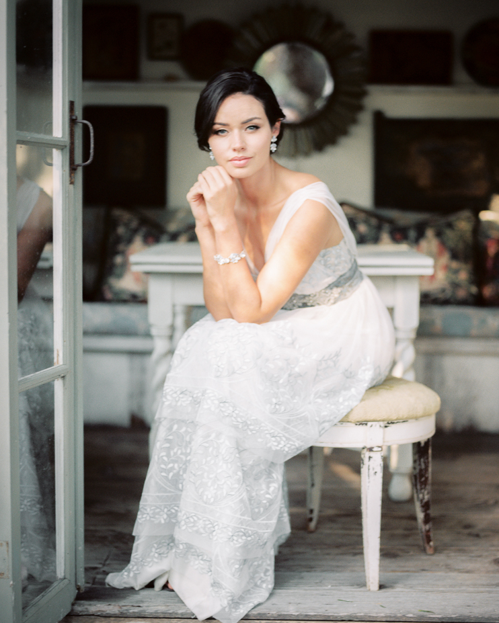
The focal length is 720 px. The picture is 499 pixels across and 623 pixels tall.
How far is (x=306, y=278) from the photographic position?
2162mm

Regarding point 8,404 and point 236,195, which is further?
point 236,195

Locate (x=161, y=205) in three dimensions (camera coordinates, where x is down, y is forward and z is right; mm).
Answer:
(-679, 4627, -564)

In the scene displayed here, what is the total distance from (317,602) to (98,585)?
0.63 meters

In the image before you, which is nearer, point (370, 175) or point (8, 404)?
point (8, 404)

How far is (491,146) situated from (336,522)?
2.90m

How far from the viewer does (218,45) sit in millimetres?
4546

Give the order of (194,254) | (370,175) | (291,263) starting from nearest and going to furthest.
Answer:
1. (291,263)
2. (194,254)
3. (370,175)

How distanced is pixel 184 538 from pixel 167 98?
344cm

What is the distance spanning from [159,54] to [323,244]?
3.01 meters

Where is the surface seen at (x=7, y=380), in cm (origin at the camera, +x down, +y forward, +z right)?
(16, 162, -55)

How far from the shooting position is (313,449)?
8.06ft

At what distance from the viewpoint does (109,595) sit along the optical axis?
1978 mm

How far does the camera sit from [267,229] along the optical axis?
7.27 feet

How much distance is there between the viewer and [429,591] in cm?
200

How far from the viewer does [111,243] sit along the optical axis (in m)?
4.22

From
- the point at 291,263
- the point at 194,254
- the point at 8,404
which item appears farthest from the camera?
the point at 194,254

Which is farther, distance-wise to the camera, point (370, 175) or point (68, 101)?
point (370, 175)

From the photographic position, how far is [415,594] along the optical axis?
6.50 feet

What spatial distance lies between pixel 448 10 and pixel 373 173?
3.59 ft

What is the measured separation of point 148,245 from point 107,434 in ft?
3.70

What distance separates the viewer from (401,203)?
4.55 metres

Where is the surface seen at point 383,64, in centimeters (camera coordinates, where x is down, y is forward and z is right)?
(-155, 453, 84)
